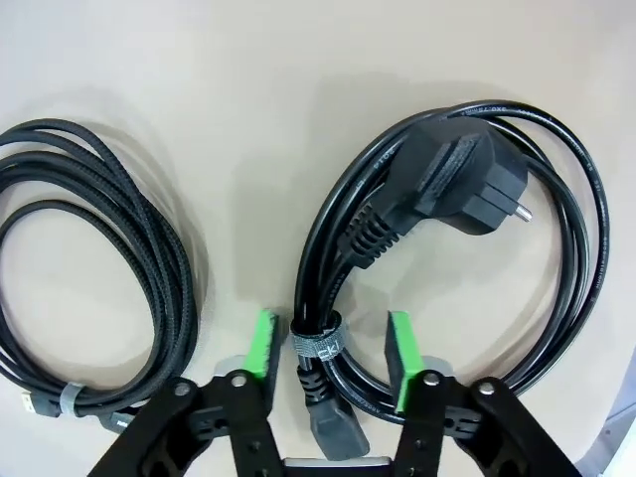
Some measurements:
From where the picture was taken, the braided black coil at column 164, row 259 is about 0.13 m away.
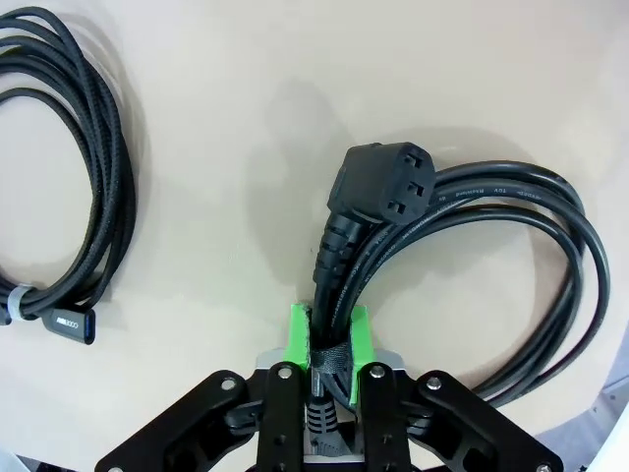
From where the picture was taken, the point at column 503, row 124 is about 0.13 m away.
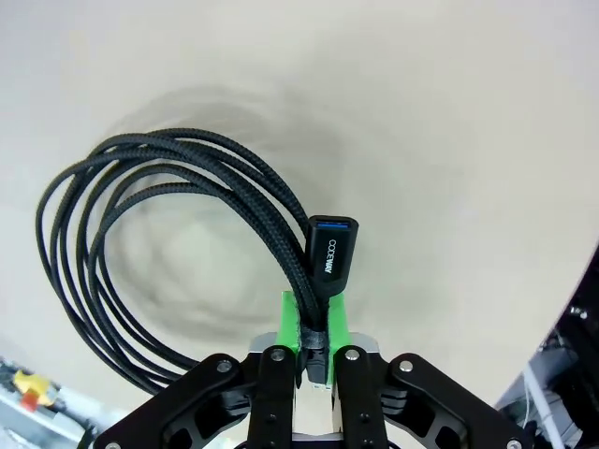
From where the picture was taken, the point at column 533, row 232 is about 0.16 m away.
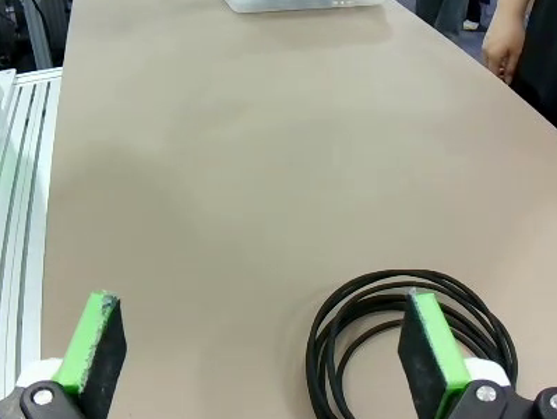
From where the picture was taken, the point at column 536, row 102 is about 0.77 m away.
